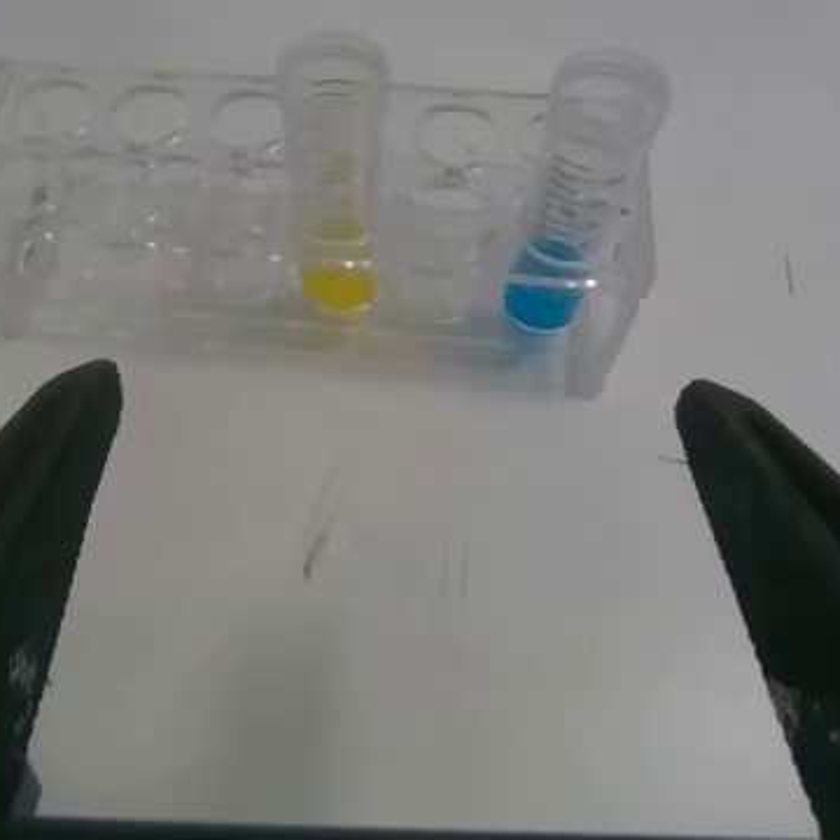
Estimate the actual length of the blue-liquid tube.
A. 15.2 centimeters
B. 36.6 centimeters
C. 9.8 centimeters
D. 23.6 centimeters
C
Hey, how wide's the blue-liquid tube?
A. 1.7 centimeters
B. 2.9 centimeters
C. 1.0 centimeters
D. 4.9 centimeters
B
